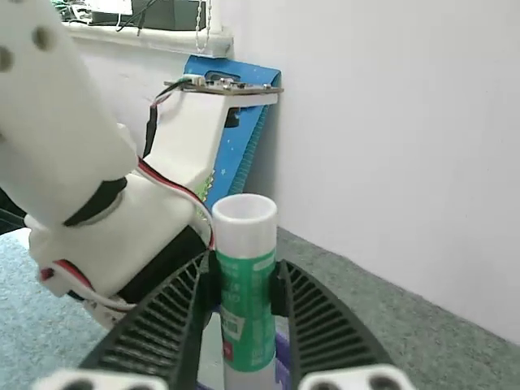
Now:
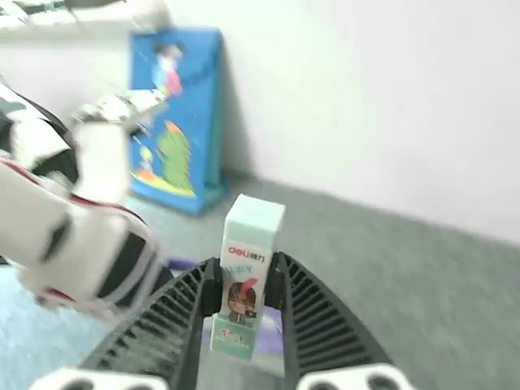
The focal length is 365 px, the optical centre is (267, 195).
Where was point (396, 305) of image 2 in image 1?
out of view
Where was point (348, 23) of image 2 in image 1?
[415, 85]
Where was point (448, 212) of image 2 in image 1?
[483, 309]
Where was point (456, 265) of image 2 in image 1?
[487, 371]
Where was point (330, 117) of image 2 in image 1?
[372, 176]
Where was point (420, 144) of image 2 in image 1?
[468, 225]
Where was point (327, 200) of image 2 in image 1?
[348, 264]
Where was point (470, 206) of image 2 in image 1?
[511, 308]
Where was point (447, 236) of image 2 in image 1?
[479, 336]
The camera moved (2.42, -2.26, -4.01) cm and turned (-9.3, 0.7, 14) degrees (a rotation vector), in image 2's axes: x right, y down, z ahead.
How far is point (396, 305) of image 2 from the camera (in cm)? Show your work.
Same point in image 1: out of view, so can't triangulate
Depth ≈ 39.3 cm
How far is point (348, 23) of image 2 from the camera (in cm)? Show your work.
Same point in image 1: (415, 85)
Lens distortion: small
Without the rotation = (415, 85) rotated by (9.3, -0.7, -14) degrees = (380, -18)
Parallax in y = -18 − 23 = -41 px
Pixels from centre = -18 − 195 = -213 px
Depth = (focal length × move down − pixels from centre × move ahead) ÷ parallax = (365 × (-2.26) − (-213) × (-4.01)) ÷ (-41) = (-824.9 − 854.13) ÷ (-41) = -1679.03 ÷ (-41) = 41.0 cm
